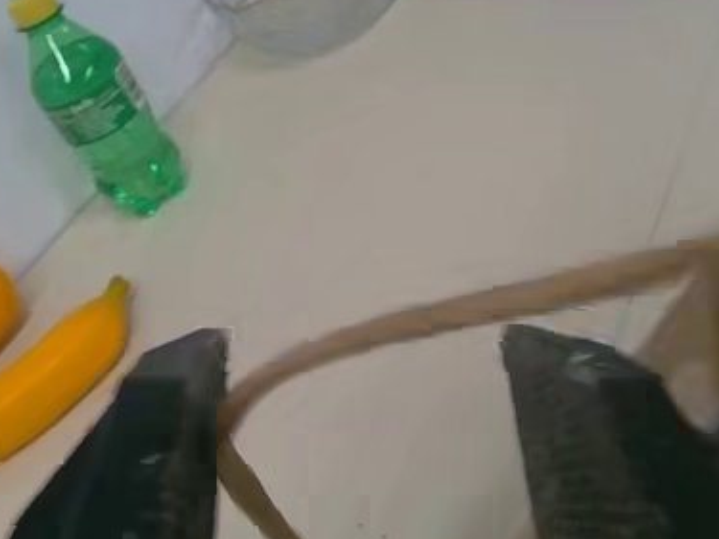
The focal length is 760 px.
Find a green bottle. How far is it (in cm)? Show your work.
Position in the image: (85, 87)
Edges: (55, 124), (128, 72)
Apparent size = √((128 - 55)² + (124 - 72)²) = 90 px
True size ≈ 5.7 cm
Distance from the camera = focal length × true size / apparent size = 760 × 5.7 / 90 = 48.1 cm
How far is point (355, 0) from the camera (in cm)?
60.0
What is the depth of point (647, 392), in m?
0.075
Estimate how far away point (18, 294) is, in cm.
52.2
